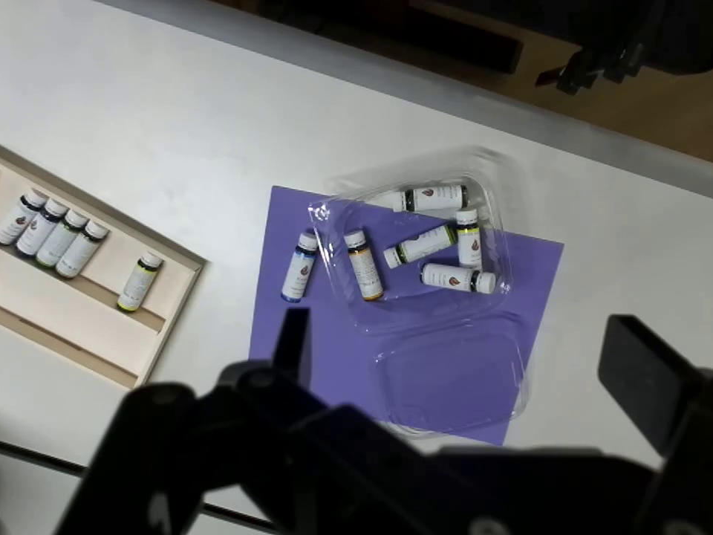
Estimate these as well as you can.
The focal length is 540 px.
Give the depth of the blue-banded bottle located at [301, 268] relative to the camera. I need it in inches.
23.6
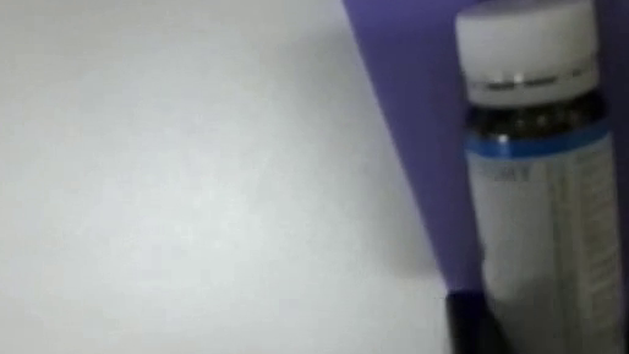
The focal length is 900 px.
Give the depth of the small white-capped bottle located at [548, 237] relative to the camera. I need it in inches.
5.7
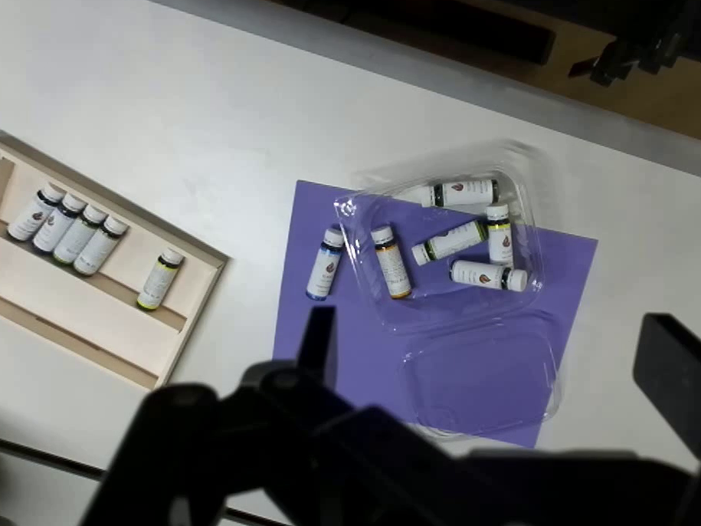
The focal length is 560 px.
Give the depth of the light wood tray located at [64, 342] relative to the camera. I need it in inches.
26.6
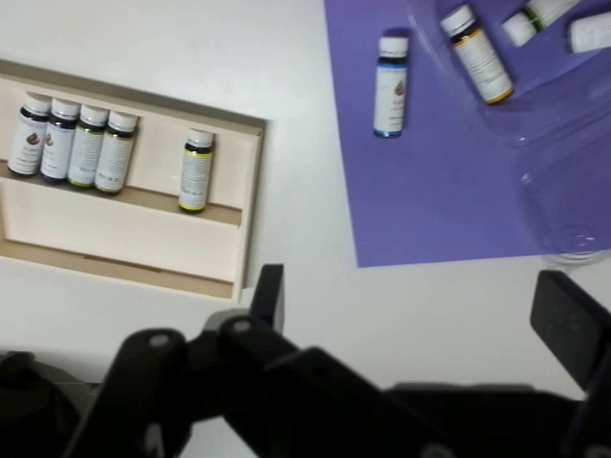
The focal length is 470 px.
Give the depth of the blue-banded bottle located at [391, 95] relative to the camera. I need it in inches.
14.7
